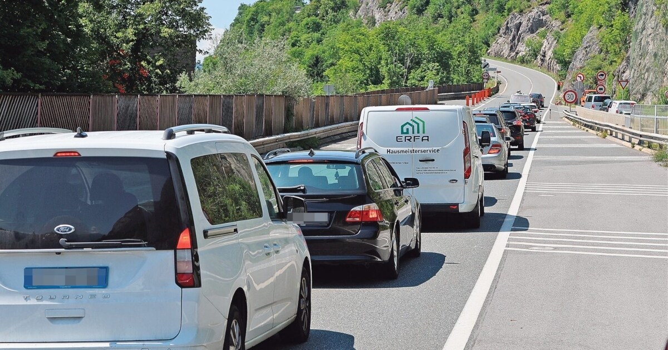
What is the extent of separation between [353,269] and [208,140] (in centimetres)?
590

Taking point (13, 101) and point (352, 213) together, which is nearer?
point (352, 213)

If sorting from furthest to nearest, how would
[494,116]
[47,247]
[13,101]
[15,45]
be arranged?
1. [494,116]
2. [15,45]
3. [13,101]
4. [47,247]

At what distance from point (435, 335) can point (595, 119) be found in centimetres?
4956

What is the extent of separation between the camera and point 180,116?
2916 cm

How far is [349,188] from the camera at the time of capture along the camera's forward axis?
10.3m

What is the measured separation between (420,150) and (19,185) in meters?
10.4

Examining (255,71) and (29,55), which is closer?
(29,55)

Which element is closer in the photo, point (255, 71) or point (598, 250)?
point (598, 250)

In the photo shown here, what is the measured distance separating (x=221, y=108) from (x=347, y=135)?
56.8 ft

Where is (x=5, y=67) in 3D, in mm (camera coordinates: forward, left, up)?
(24203, 8204, 2693)

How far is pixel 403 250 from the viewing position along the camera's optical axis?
11.3 meters

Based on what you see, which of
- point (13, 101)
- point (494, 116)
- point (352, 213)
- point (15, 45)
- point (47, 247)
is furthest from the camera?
point (494, 116)

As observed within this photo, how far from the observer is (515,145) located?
39312 mm

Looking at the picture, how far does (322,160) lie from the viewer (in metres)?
10.6

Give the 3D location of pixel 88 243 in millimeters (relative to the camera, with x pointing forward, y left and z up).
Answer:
(5035, 1278, -358)

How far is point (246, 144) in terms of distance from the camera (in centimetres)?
661

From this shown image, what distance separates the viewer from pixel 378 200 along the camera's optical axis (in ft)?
33.9

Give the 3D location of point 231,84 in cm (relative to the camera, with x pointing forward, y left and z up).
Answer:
(4300, 454, 402)

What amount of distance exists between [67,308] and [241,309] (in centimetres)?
122

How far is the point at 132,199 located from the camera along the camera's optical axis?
5121 mm

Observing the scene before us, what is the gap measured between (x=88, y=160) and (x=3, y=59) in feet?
68.0

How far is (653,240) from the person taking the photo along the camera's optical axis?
45.6ft
